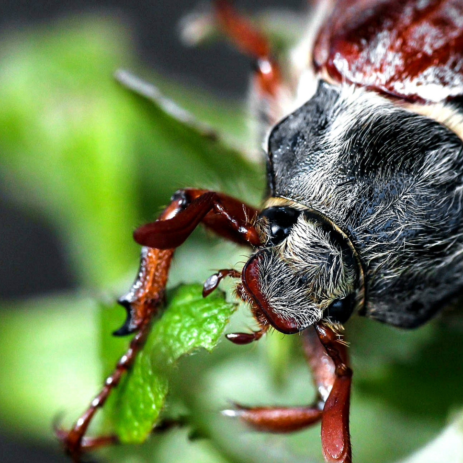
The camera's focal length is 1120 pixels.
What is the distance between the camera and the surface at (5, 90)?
Maybe 0.059 m.
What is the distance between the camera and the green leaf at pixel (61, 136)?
Maybe 0.056 m.
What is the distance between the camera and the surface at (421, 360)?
Maybe 0.047 m.
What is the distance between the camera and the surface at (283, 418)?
Maybe 0.041 m.
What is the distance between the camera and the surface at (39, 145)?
Maybe 0.057 m.
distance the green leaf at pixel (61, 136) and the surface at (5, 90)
~0.005 m
